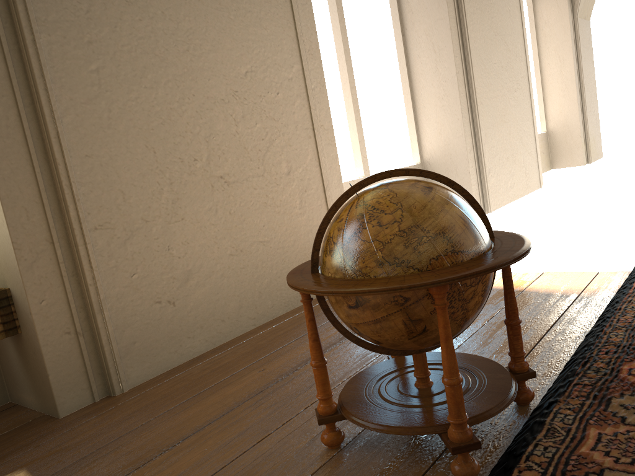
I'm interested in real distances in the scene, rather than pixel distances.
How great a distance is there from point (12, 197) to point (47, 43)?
3.88 feet

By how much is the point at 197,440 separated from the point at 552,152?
1572 centimetres

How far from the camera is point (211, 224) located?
5.22 m

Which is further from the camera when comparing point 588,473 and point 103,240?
point 103,240

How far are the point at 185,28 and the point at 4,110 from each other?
185cm

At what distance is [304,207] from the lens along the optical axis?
6.27 m

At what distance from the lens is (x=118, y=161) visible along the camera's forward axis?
4509 millimetres

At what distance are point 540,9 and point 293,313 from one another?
14049mm

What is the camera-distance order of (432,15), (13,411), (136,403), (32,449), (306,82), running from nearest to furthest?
1. (32,449)
2. (136,403)
3. (13,411)
4. (306,82)
5. (432,15)

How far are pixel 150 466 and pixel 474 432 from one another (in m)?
1.85

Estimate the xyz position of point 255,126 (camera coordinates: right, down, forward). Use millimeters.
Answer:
(-648, -1271, 5716)

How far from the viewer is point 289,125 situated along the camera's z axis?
6.13 metres

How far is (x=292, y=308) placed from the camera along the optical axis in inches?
238

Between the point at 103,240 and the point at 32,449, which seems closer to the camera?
the point at 32,449

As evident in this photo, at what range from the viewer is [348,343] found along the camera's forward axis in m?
4.65

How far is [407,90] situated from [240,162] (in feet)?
18.6

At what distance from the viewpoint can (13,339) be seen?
4361mm

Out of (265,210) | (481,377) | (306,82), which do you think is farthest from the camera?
(306,82)

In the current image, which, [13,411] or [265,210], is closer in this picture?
[13,411]

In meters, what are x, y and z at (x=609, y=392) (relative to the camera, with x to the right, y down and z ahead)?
(1.61, 0.79, 3.03)

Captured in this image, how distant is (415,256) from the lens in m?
2.50

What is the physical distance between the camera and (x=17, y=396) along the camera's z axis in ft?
15.1

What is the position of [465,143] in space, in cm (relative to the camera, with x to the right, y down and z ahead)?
(265, -189, 987)
